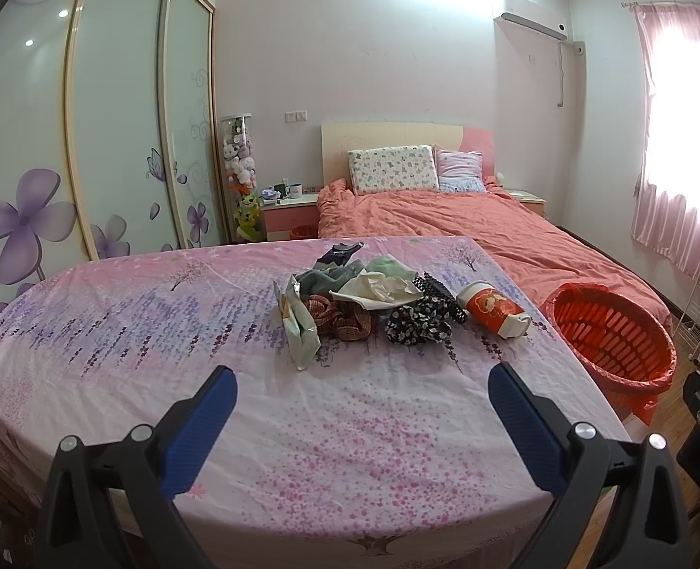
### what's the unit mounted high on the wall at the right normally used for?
It's an air conditioner, used to cool or heat the room.

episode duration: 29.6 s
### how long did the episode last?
29.6 s

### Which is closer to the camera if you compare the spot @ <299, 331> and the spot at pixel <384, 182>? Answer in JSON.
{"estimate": "spot @ <299, 331>"}

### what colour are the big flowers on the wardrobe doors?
The big flowers are purple.

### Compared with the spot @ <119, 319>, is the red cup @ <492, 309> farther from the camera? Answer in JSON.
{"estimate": false}

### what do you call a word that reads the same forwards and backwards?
It's called a palindrome.

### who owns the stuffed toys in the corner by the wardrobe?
can't tell from the photo

